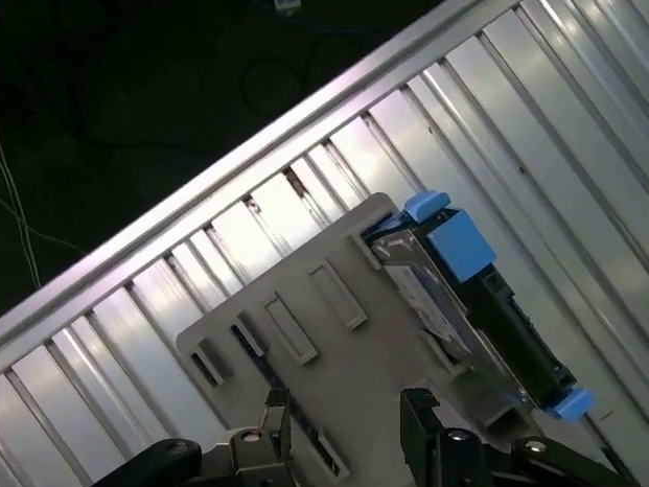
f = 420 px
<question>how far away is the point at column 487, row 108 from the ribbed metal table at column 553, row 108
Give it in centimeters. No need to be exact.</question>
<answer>It comes to 6 centimeters.</answer>
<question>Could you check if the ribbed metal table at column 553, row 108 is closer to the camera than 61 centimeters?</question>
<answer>yep</answer>
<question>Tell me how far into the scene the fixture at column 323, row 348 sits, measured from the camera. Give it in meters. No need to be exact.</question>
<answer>Estimated at 0.32 meters.</answer>
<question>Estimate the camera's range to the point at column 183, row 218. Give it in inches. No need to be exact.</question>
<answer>Close to 13 inches.</answer>
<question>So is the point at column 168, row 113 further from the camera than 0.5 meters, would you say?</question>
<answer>yep</answer>
